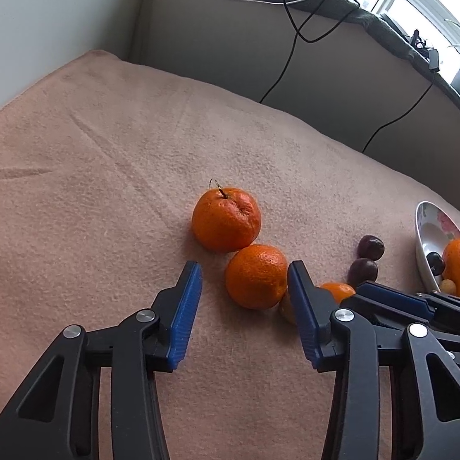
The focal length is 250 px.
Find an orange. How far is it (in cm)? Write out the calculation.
Location: (255, 275)
Endpoints: (256, 244), (256, 309)
Size in the image = 309 - 244 = 65 px
Physical size ≈ 3.5 cm
Depth = focal length × physical size / size in the image = 250 × 3.5 / 65 = 13.5 cm
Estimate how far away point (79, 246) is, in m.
0.118
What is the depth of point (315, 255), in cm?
18.5
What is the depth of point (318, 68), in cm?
38.0
